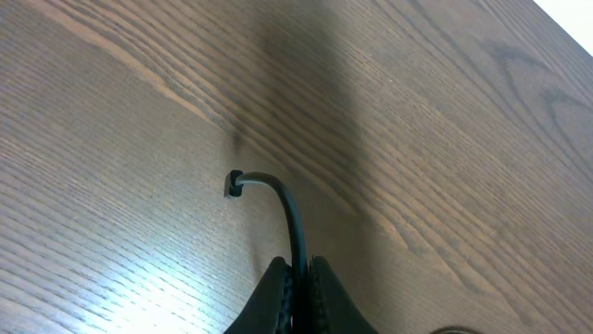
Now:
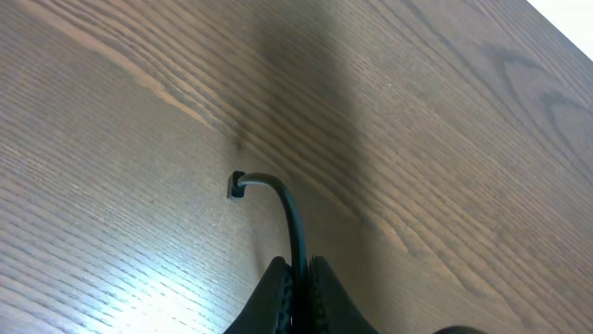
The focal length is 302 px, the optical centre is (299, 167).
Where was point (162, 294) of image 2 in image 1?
[161, 289]
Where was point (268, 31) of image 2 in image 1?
[268, 25]
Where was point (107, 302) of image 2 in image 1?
[106, 297]
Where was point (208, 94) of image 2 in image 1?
[208, 88]
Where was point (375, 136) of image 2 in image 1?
[376, 133]
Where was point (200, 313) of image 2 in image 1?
[199, 308]
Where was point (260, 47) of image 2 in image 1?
[261, 42]
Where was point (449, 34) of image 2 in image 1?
[451, 30]
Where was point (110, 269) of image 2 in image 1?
[109, 264]
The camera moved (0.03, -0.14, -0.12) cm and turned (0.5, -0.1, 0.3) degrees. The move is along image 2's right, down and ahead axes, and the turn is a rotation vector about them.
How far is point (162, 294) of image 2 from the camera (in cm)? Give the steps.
Same point in image 1: (161, 289)
Lens distortion: small
Without the rotation = (161, 289) rotated by (-0.5, 0.1, -0.3) degrees = (162, 293)
Disparity in y = 293 - 294 = -1 px, too small to triangulate
Estimated depth ~ 22.8 cm
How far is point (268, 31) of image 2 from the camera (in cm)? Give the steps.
Same point in image 1: (268, 25)
Lens distortion: small
Without the rotation = (268, 25) rotated by (-0.5, 0.1, -0.3) degrees = (268, 28)
Disparity in y = 28 - 31 = -3 px, too small to triangulate
Estimated depth ~ 27.2 cm
